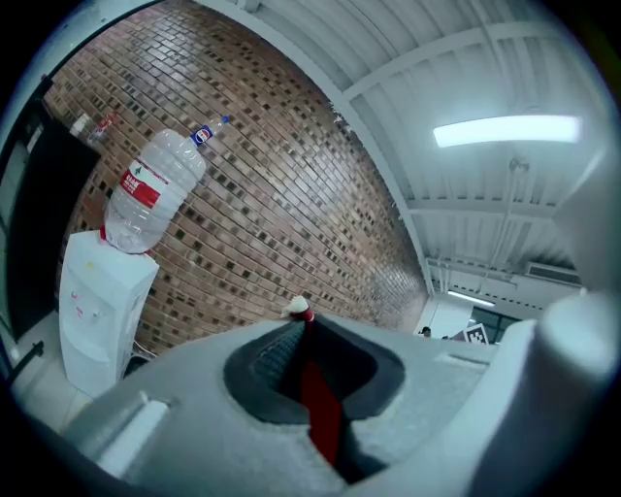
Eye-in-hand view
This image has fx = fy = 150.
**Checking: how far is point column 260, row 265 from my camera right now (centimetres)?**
86.6 cm

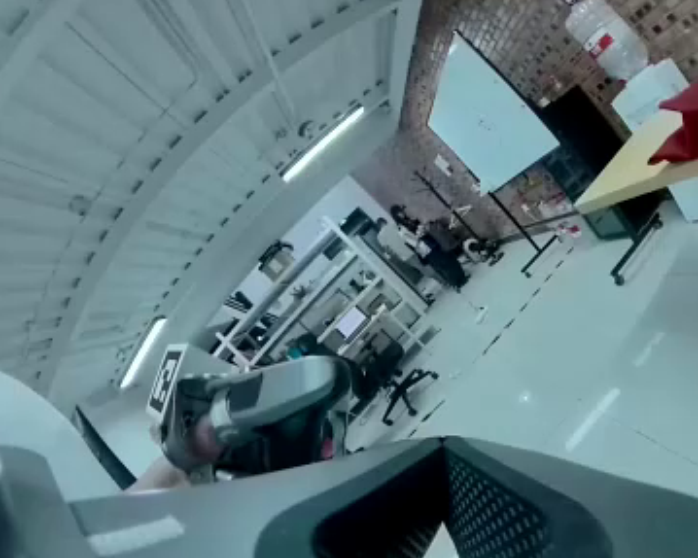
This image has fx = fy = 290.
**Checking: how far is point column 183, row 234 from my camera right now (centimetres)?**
343.6 cm

